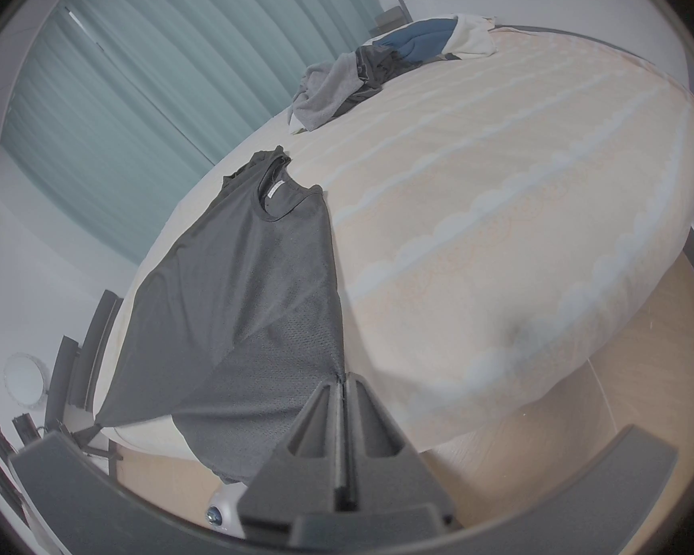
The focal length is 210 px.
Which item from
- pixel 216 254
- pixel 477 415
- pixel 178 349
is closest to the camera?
pixel 477 415

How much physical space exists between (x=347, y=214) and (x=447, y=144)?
11.6 cm

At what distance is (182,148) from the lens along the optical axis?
1.14m

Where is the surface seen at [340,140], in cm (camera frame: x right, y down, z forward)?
(-0.8, -19.8, 26.7)

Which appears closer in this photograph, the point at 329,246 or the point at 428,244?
the point at 428,244

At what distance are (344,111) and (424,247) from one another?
0.39 meters

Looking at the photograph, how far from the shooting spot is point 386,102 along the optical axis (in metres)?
0.28

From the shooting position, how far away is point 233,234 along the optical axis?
240 millimetres

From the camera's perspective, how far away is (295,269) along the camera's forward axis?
0.15 m

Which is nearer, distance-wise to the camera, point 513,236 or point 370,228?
point 513,236

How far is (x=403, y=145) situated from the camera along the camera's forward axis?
0.623 feet

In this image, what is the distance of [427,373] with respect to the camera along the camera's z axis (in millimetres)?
94

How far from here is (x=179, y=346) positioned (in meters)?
0.18

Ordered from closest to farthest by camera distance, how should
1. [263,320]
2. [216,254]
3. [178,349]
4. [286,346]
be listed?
[286,346] → [263,320] → [178,349] → [216,254]

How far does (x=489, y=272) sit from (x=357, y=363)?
87 mm

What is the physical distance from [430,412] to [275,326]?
4.12 inches

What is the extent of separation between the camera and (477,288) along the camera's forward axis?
0.10 m

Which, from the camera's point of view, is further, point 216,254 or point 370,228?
point 216,254

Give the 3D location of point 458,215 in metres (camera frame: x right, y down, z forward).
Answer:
(0.071, -0.039, 0.120)

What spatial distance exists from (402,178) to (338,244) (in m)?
0.08

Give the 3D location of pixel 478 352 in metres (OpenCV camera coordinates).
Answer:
(0.062, 0.036, 0.087)

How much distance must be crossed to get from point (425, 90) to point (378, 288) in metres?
0.34

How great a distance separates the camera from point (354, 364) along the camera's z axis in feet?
0.36
